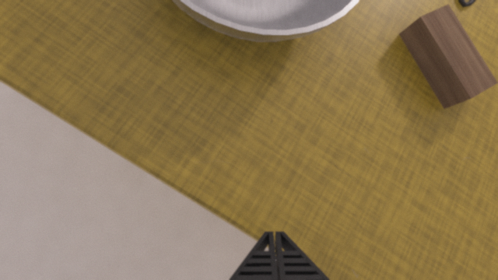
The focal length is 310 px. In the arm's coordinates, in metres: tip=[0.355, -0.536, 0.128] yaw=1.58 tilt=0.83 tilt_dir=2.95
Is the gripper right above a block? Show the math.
Block: at (447, 57)
Where the gripper would land if it went straight down: (248, 228)
Gap right in the image ≈ 0.136 m
Gap up in the image ≈ 0.112 m
Image right, in the arm's axes = (cos(yaw), sin(yaw)) = (cos(1.58), sin(1.58)) = (-0.009, 1.000)
Image up, in the arm's axes = (-sin(yaw), cos(yaw)) = (-1.000, -0.009)
Move = gap right · image right + gap up · image up = 0.136 · (-0.009, 1.000) + 0.112 · (-1.000, -0.009) = (-0.113, 0.135) m
New position = tip + move = (0.355, -0.536) + (-0.113, 0.135) = (0.242, -0.401) m
Distance to move = √((-0.113)² + 0.135²) = 0.176 m
Lined up (within 0.02 m)? 0.176 ≥ 0.02, so no
